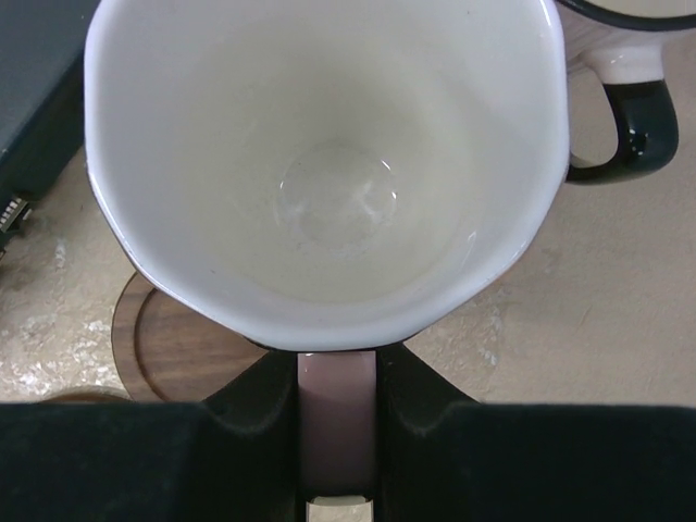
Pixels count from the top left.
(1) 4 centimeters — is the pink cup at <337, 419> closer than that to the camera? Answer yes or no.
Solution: No
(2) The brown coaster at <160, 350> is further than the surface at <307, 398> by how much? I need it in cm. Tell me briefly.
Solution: I'd say 11.1 centimeters.
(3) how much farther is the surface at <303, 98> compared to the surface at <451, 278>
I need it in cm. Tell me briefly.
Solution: Around 2.5 centimeters deeper.
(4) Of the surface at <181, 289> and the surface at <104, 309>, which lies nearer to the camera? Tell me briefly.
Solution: The surface at <181, 289>, by the look of it.
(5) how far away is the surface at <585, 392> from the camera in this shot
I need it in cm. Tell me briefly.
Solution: 21.8 centimeters or so.
